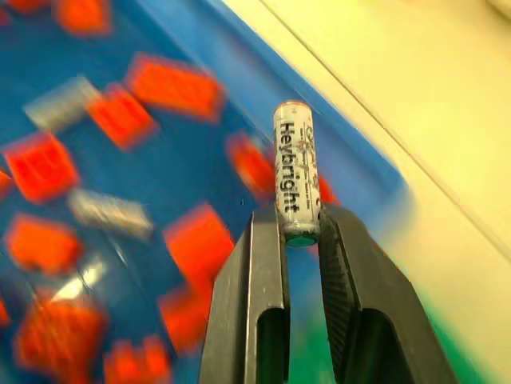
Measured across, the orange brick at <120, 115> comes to 3.0 centimeters.
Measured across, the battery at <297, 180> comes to 1.3 centimeters.
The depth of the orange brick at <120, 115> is 21.5 centimeters.
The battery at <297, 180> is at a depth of 10.0 centimeters.
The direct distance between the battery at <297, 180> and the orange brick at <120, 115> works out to 16.3 centimeters.
